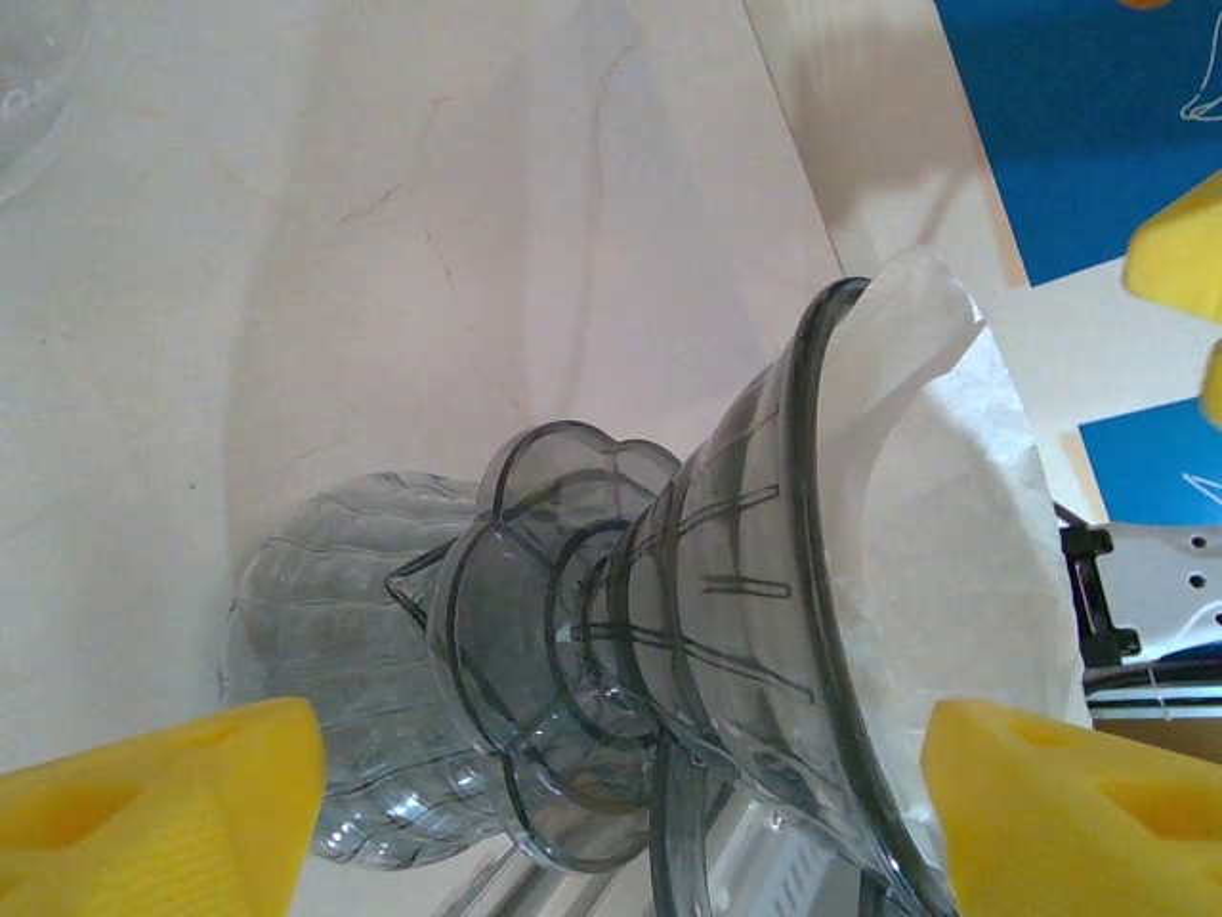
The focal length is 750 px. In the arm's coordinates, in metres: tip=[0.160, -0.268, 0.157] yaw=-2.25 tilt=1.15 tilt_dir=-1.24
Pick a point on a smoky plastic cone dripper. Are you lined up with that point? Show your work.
Smoky plastic cone dripper: pixel (762, 574)
Spot straight below the gripper: (165, 770)
Error right in the picture: about 0.005 m
Error up in the picture: about 0.019 m
Picture right, in the arm's axes = (cos(yaw), sin(yaw)) = (cos(-2.25), sin(-2.25)) = (-0.628, -0.778)
Picture up, in the arm's axes = (-sin(yaw), cos(yaw)) = (0.778, -0.628)
Move = error right * picture right + error up * picture up = 0.005 * (-0.628, -0.778) + 0.019 * (0.778, -0.628) = (0.012, -0.016) m
New position = tip + move = (0.160, -0.268) + (0.012, -0.016) = (0.172, -0.284) m
Length of the move = sqrt(0.012^2 + (-0.016)^2) = 0.02000 m
Lined up (within 0.02 m)? 0.02000 >= 0.02, so no
